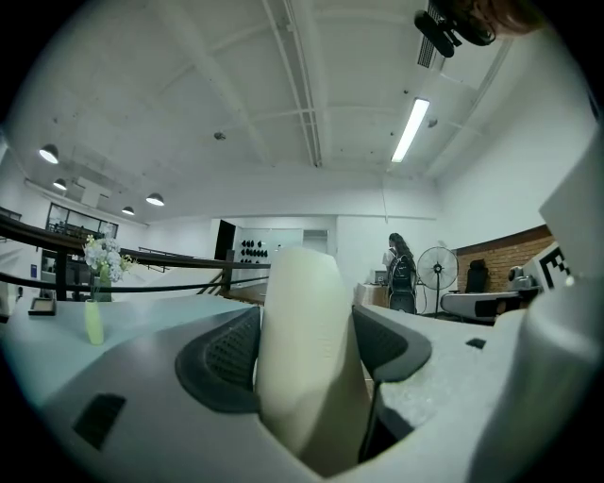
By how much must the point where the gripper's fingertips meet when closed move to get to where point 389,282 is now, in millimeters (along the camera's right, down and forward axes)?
(1025, 473, 1425)

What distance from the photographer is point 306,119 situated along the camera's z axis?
78.25 inches

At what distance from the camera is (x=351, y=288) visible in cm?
258.0

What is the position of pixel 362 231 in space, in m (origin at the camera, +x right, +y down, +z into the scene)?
(1.197, -0.155, 2.764)

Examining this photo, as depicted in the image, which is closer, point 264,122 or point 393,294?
point 393,294

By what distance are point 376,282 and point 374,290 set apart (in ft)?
0.901

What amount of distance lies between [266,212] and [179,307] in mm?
2756

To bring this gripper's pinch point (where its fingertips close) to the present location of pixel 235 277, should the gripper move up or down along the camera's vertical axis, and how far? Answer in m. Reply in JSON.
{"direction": "down", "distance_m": 1.314}

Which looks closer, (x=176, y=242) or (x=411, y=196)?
(x=411, y=196)

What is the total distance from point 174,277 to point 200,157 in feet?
9.894

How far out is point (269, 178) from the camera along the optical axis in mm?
3316

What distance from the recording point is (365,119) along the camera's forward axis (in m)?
1.852

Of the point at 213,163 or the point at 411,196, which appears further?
the point at 213,163

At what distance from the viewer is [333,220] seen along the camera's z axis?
476.2 cm

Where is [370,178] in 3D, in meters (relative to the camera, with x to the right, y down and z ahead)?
(1.498, -1.366, 2.899)

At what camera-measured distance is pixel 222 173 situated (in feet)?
11.820

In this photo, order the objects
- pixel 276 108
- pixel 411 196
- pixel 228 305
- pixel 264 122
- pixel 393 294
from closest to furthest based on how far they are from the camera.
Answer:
1. pixel 228 305
2. pixel 393 294
3. pixel 276 108
4. pixel 264 122
5. pixel 411 196

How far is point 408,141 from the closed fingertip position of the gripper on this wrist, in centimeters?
262.6

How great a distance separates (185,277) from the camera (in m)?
2.001

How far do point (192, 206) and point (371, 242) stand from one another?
4917 mm

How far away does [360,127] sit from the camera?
2046mm

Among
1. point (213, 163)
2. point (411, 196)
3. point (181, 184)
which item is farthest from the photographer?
point (181, 184)

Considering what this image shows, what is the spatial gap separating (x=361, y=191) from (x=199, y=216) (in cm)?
432.4

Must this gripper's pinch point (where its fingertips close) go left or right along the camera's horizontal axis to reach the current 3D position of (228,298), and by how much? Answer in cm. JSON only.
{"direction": "left", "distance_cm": 68.6}

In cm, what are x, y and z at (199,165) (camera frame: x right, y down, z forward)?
(-294.5, -208.8, 323.0)

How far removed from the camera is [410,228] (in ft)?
8.458

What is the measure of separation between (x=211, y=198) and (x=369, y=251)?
421.1cm
